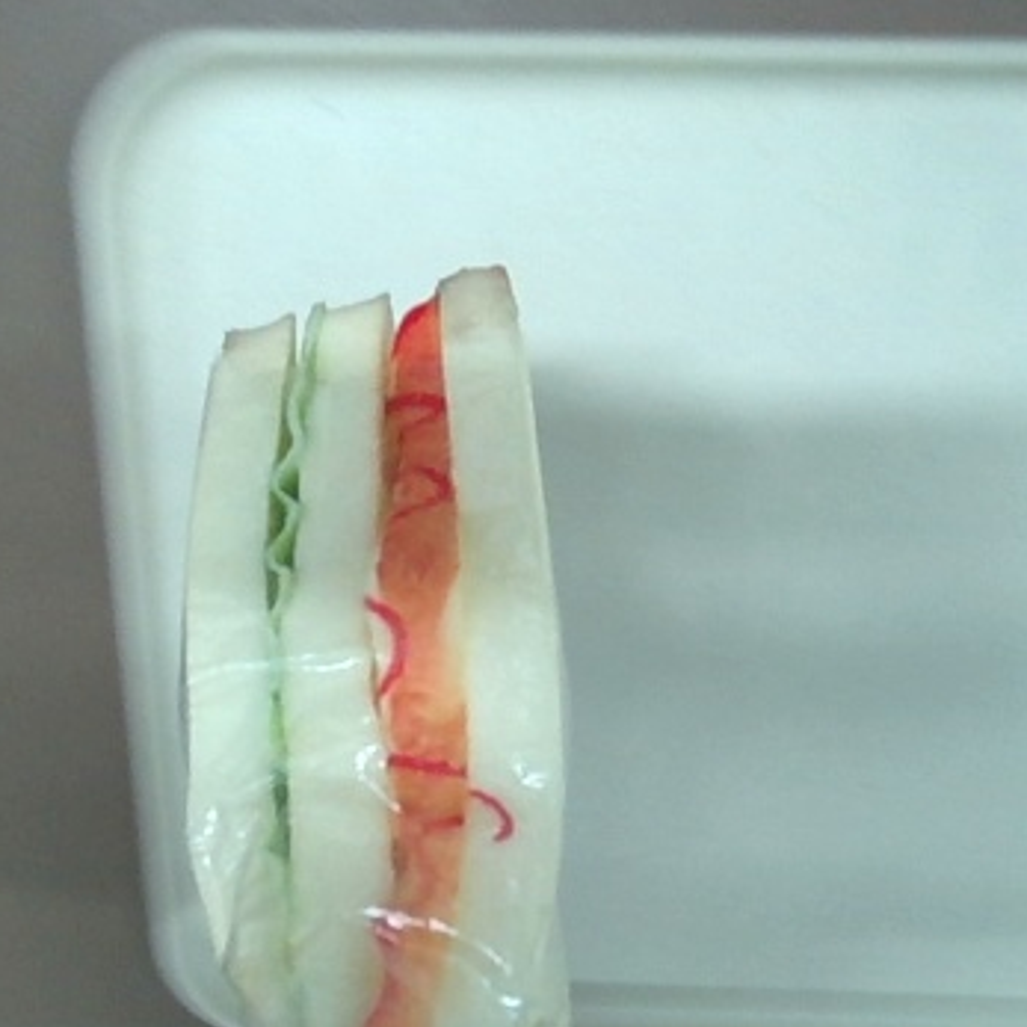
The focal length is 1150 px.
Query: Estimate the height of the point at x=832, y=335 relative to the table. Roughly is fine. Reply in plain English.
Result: It's 0 mm up.
